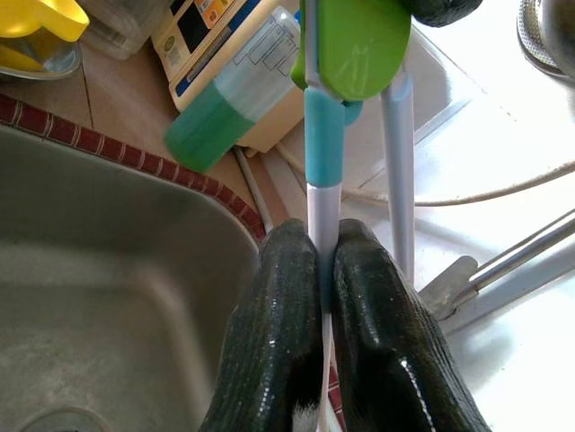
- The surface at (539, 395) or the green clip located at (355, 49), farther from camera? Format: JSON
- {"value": "surface at (539, 395)"}
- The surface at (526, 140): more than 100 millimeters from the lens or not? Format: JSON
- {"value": true}
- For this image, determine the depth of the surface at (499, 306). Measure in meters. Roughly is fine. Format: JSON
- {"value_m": 0.33}
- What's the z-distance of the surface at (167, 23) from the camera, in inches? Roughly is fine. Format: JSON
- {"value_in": 17}
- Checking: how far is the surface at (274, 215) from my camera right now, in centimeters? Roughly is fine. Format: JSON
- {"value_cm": 46}
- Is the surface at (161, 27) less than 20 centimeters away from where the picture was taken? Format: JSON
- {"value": false}
